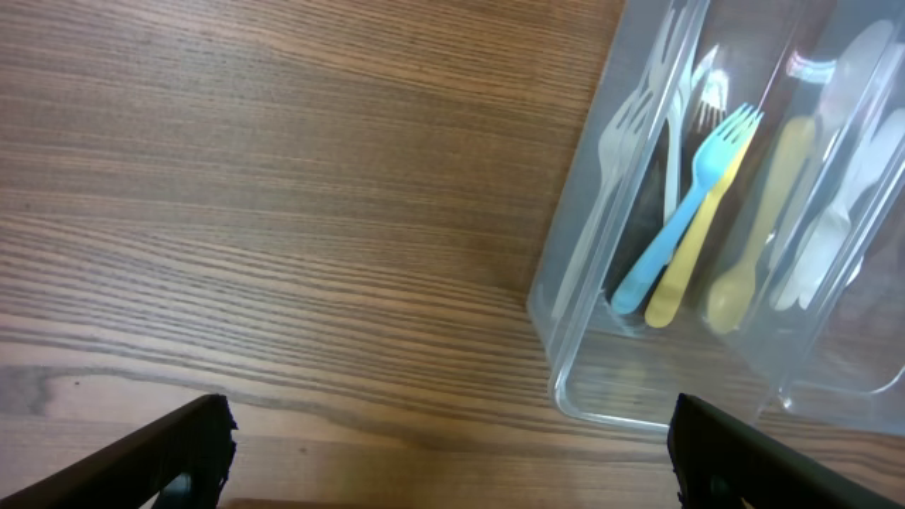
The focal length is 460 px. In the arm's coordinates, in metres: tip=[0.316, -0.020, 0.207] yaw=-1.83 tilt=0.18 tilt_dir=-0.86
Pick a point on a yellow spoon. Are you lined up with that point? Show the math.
Yellow spoon: pixel (730, 296)
Where the gripper would land: (419, 204)
Error right in the image ≈ 0.237 m
Error up in the image ≈ -0.073 m
Image right, in the arm's axes = (cos(yaw), sin(yaw)) = (cos(-1.83), sin(-1.83)) = (-0.256, -0.967)
Image up, in the arm's axes = (-sin(yaw), cos(yaw)) = (0.967, -0.256)
Move = error right × image right + error up × image up = 0.237 × (-0.256, -0.967) + (-0.073) × (0.967, -0.256) = (-0.131, -0.210) m
New position = tip + move = (0.316, -0.020) + (-0.131, -0.210) = (0.185, -0.230) m
Distance to move = √((-0.131)² + (-0.210)²) = 0.248 m
Lined up (within 0.02 m)? 0.248 ≥ 0.02, so no
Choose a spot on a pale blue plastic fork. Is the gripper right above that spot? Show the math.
Pale blue plastic fork: pixel (717, 150)
Where the gripper would land: (419, 204)
Error right in the image ≈ 0.203 m
Error up in the image ≈ 0.036 m
Image right, in the arm's axes = (cos(yaw), sin(yaw)) = (cos(-1.83), sin(-1.83)) = (-0.256, -0.967)
Image up, in the arm's axes = (-sin(yaw), cos(yaw)) = (0.967, -0.256)
Move = error right × image right + error up × image up = 0.203 × (-0.256, -0.967) + 0.036 × (0.967, -0.256) = (-0.017, -0.206) m
New position = tip + move = (0.316, -0.020) + (-0.017, -0.206) = (0.299, -0.226) m
Distance to move = √((-0.017)² + (-0.206)²) = 0.207 m
Lined up (within 0.02 m)? 0.207 ≥ 0.02, so no
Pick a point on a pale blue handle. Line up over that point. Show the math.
Pale blue handle: pixel (637, 284)
Where the gripper would land: (419, 204)
Error right in the image ≈ 0.157 m
Error up in the image ≈ -0.060 m
Image right, in the arm's axes = (cos(yaw), sin(yaw)) = (cos(-1.83), sin(-1.83)) = (-0.256, -0.967)
Image up, in the arm's axes = (-sin(yaw), cos(yaw)) = (0.967, -0.256)
Move = error right × image right + error up × image up = 0.157 × (-0.256, -0.967) + (-0.060) × (0.967, -0.256) = (-0.098, -0.136) m
New position = tip + move = (0.316, -0.020) + (-0.098, -0.136) = (0.218, -0.156) m
Distance to move = √((-0.098)² + (-0.136)²) = 0.168 m
Lined up already (within 0.02 m)? 0.168 ≥ 0.02, so no
